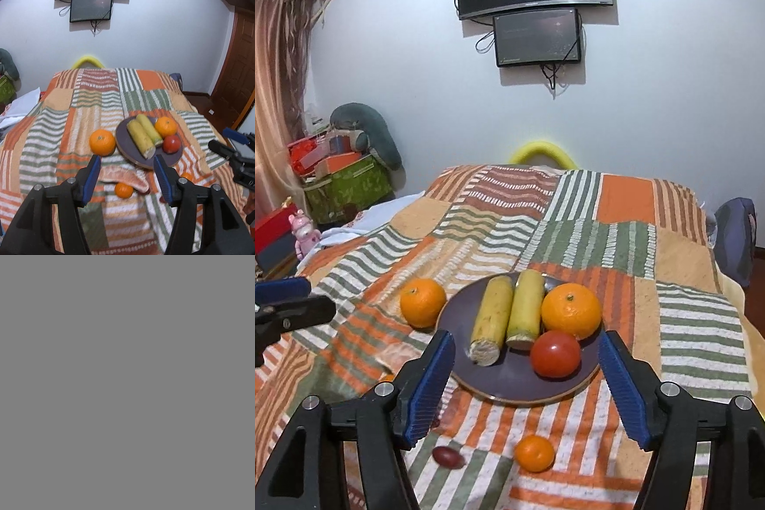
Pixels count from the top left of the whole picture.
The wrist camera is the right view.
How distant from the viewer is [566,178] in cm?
61.6

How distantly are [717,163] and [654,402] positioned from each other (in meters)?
1.458

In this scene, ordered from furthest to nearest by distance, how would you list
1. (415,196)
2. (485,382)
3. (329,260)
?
(415,196) > (329,260) > (485,382)

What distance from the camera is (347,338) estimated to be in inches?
11.92

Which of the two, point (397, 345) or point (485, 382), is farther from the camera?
point (397, 345)

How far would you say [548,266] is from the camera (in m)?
0.402

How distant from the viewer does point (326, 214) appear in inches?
53.81

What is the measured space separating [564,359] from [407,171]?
1.648 metres

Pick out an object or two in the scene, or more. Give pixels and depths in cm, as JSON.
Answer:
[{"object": "green bin", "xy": [346, 186], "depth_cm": 128.1}, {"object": "small tangerine", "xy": [534, 452], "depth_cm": 17.4}, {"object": "tomato", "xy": [555, 354], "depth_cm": 23.2}, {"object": "dark red fruit", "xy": [448, 457], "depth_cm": 17.6}, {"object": "dark plate", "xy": [515, 385], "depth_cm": 24.1}]

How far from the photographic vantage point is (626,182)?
0.538 meters

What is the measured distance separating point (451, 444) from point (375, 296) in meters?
0.247

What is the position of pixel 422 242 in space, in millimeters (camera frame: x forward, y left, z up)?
(475, 160, 24)

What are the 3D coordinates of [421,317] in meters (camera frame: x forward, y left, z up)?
(0.303, 0.106, -0.072)

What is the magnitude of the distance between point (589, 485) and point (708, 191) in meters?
1.451

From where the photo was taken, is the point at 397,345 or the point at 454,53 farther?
the point at 454,53

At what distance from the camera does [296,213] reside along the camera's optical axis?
78.1cm

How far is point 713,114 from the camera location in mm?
880

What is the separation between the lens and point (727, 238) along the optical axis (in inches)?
38.16
